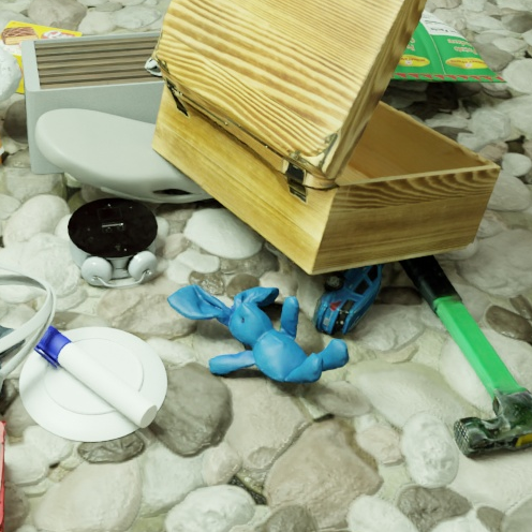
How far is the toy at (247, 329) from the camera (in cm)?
91.1
